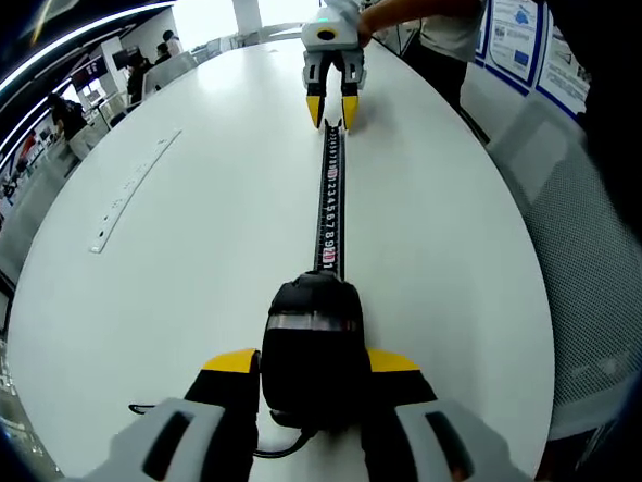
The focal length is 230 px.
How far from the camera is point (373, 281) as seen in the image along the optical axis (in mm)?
183

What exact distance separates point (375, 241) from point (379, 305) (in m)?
0.060

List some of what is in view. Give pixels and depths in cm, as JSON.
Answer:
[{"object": "tape measure", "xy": [312, 330], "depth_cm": 8.1}]

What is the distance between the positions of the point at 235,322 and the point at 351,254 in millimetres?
114

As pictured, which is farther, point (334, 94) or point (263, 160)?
point (334, 94)

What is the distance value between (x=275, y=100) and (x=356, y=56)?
21.2cm

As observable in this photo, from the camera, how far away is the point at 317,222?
0.211 m

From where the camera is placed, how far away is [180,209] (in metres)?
0.242

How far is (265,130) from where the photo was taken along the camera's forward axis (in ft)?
1.076

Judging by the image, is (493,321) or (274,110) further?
(274,110)

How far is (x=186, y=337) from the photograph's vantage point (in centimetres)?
15.9

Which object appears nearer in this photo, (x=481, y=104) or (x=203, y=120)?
(x=203, y=120)

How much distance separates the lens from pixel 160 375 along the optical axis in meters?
0.137

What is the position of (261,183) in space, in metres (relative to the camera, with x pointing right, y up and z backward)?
(-0.069, 0.067, -0.254)

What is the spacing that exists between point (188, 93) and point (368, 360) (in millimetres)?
883

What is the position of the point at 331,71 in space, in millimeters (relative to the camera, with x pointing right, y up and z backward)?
(32, 486, -526)

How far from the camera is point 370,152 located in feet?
0.914

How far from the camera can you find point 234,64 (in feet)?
2.493
